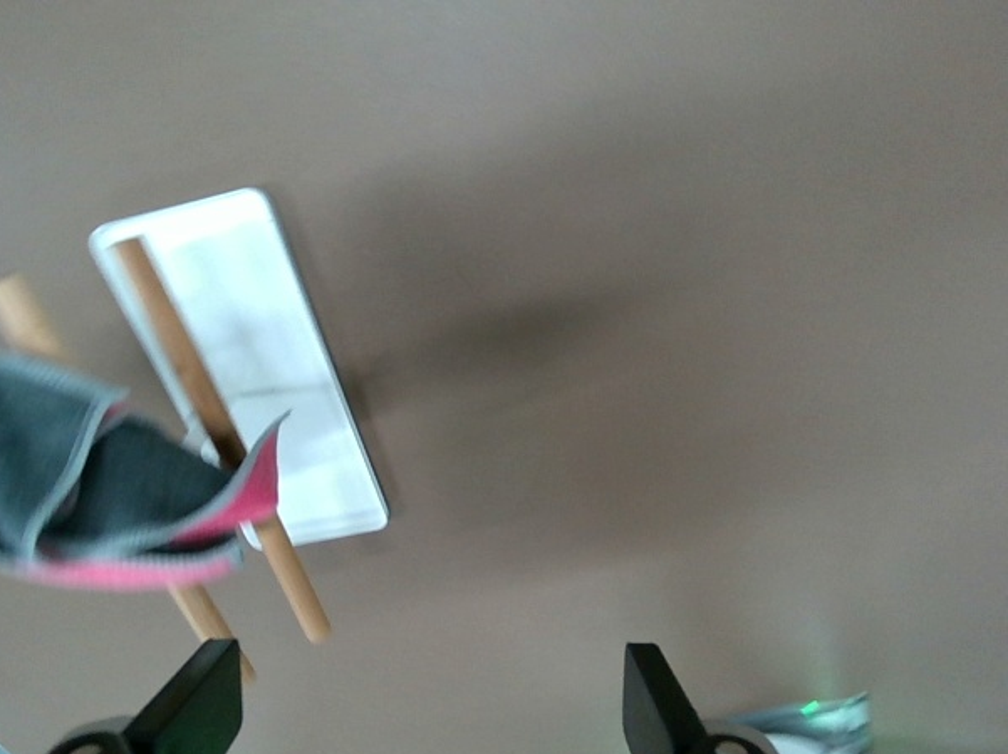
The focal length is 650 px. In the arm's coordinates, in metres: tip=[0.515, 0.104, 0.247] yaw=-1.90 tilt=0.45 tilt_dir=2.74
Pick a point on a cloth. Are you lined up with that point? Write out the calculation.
Cloth: pixel (86, 478)
Going straight down, the gripper lands at: (471, 292)
Offset right in the image: about -0.151 m
Offset up in the image: about -0.018 m
Image right, in the arm's axes = (cos(yaw), sin(yaw)) = (cos(-1.90), sin(-1.90)) = (-0.323, -0.946)
Image up, in the arm's axes = (-sin(yaw), cos(yaw)) = (0.946, -0.323)
Move = offset right * image right + offset up * image up = -0.151 * (-0.323, -0.946) + (-0.018) * (0.946, -0.323) = (0.032, 0.149) m
Target = tip + move = (0.515, 0.104) + (0.032, 0.149) = (0.547, 0.253) m
Length of the move = sqrt(0.032^2 + 0.149^2) = 0.152 m
Lined up (within 0.02 m)? 0.152 >= 0.02, so no
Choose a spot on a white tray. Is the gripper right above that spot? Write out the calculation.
White tray: pixel (296, 361)
Going straight down, the gripper lands at: (471, 292)
Offset right in the image: about -0.110 m
Offset up in the image: about -0.042 m
Image right, in the arm's axes = (cos(yaw), sin(yaw)) = (cos(-1.90), sin(-1.90)) = (-0.323, -0.946)
Image up, in the arm's axes = (-sin(yaw), cos(yaw)) = (0.946, -0.323)
Move = offset right * image right + offset up * image up = -0.110 * (-0.323, -0.946) + (-0.042) * (0.946, -0.323) = (-0.004, 0.118) m
Target = tip + move = (0.515, 0.104) + (-0.004, 0.118) = (0.511, 0.222) m
Length of the move = sqrt((-0.004)^2 + 0.118^2) = 0.118 m
Lined up (within 0.02 m)? 0.118 >= 0.02, so no
